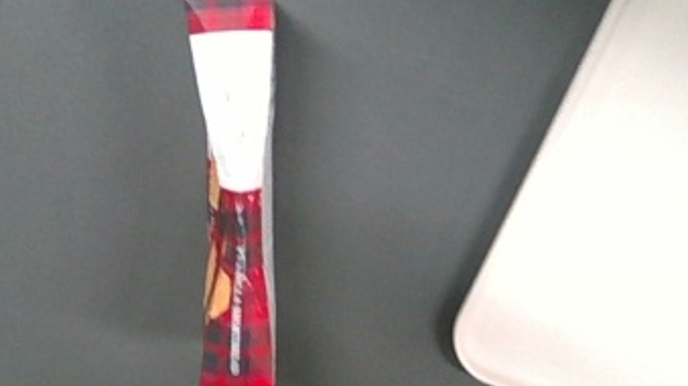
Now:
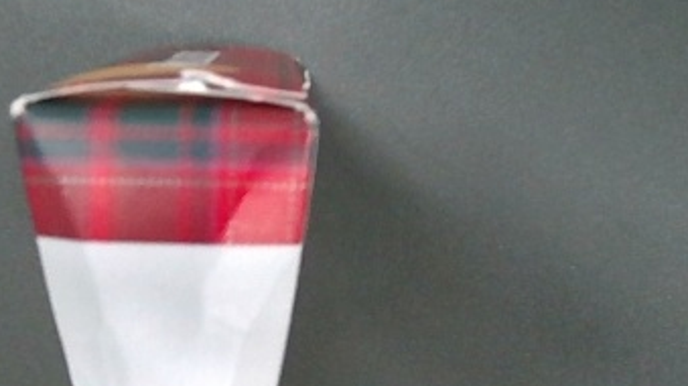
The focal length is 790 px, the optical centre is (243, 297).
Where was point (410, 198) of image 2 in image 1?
[324, 55]
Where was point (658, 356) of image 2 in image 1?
[444, 122]
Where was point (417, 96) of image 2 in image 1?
[322, 8]
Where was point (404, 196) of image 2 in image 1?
[321, 54]
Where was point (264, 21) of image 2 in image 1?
out of view
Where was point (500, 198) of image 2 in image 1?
[363, 52]
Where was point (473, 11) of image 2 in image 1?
out of view
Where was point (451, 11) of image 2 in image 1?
out of view
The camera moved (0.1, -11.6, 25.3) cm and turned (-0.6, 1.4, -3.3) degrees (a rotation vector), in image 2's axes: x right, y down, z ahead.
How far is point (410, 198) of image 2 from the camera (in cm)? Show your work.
Match in image 1: (324, 55)
Lens distortion: small
With the camera's turn undone = (324, 55) rotated by (0.6, -1.4, 3.3) degrees = (319, 51)
Parallax in y = 51 − 198 = -147 px
Pixels from centre = 51 − 297 = -246 px
Depth = (focal length × move down − pixels from centre × move ahead) ÷ parallax = (790 × (-11.6) − (-246) × 25.3) ÷ (-147) = (-9164 − (-6223.8)) ÷ (-147) = -2940.2 ÷ (-147) = 20.0 cm
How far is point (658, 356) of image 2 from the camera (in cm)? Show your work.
Match in image 1: (444, 122)
Lens distortion: small
With the camera's turn undone = (444, 122) rotated by (0.6, -1.4, 3.3) degrees = (434, 126)
Parallax in y = 126 − 356 = -230 px
Pixels from centre = 126 − 297 = -171 px
Depth = (focal length × move down − pixels from centre × move ahead) ÷ parallax = (790 × (-11.6) − (-171) × 25.3) ÷ (-230) = (-9164 − (-4326.3)) ÷ (-230) = -4837.7 ÷ (-230) = 21.0 cm
